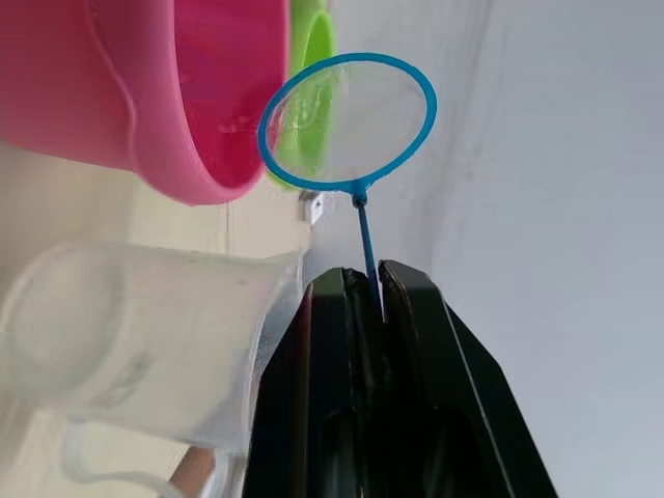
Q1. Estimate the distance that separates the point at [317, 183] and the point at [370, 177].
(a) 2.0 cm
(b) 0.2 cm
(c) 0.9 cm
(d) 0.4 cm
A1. (a) 2.0 cm

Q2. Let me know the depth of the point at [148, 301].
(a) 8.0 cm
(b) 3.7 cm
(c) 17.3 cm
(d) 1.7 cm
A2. (c) 17.3 cm

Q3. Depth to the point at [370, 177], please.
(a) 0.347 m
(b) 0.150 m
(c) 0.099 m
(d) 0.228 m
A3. (b) 0.150 m

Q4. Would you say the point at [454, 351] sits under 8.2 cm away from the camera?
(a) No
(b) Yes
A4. (b) Yes

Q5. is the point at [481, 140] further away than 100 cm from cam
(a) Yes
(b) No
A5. (b) No

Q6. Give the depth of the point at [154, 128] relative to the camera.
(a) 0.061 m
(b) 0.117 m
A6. (b) 0.117 m

